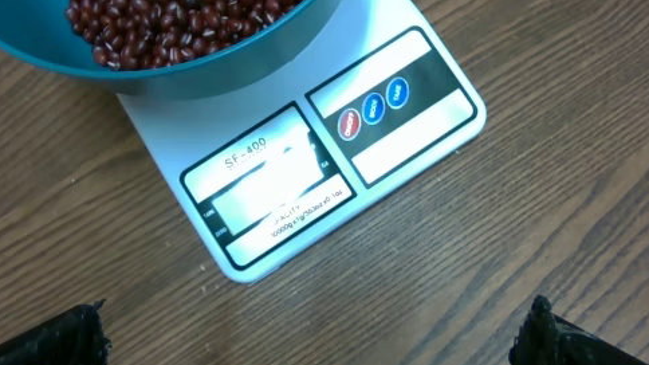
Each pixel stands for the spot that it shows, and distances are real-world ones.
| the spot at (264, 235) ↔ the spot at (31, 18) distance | 13.6 cm |
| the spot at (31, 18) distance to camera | 17.7 cm |
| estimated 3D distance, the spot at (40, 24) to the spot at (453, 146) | 19.3 cm |
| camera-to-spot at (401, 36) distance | 21.8 cm |
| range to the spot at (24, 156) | 23.7 cm |
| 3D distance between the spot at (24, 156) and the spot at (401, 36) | 21.4 cm |
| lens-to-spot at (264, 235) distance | 20.7 cm |
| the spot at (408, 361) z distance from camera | 20.8 cm |
